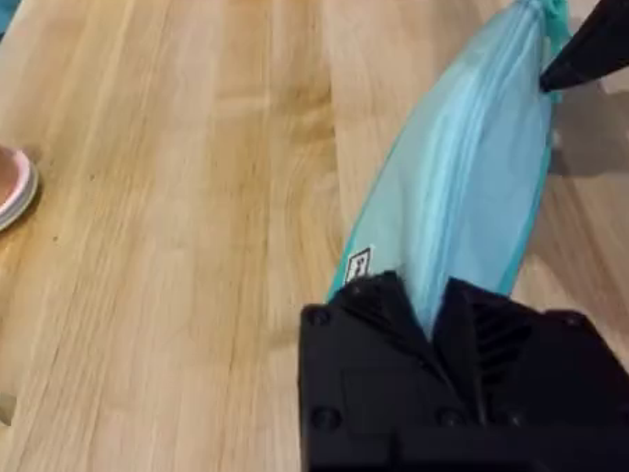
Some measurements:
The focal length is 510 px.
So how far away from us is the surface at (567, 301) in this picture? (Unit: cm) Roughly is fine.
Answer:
Around 26 centimeters.
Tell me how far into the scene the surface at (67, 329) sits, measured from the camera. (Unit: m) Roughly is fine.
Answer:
It's roughly 0.29 meters from the lens.
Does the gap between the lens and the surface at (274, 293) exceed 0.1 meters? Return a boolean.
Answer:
True
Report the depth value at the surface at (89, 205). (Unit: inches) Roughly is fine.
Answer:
Depth: 14 inches.
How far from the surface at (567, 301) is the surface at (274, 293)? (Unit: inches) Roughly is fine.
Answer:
About 6 inches, straight-line.
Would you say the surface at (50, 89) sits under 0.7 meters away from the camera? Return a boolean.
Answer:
True
